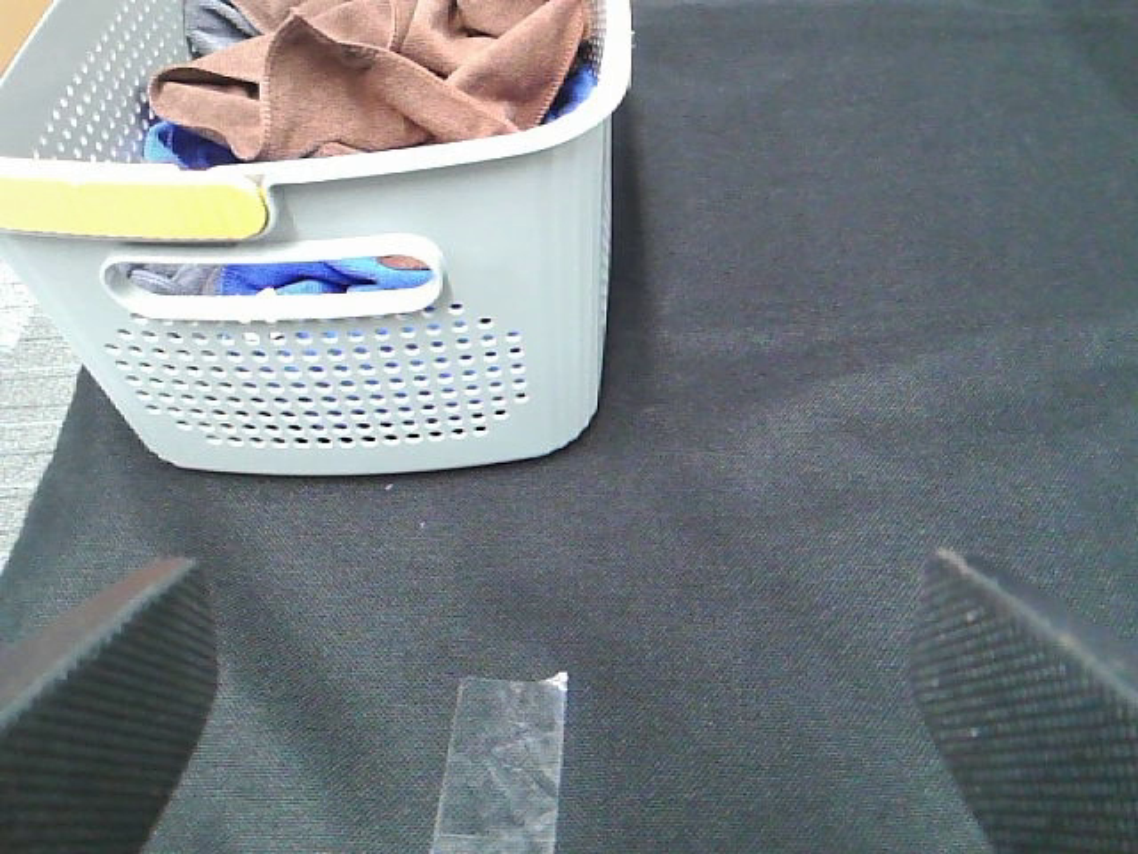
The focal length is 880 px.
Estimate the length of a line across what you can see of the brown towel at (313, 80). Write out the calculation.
True size: about 22.4 cm
Endpoints: (152, 80), (564, 80)
Size in the image = 564 - 152 = 412 px
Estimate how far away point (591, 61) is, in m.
0.525
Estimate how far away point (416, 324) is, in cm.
33.9
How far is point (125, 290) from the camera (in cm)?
32.7
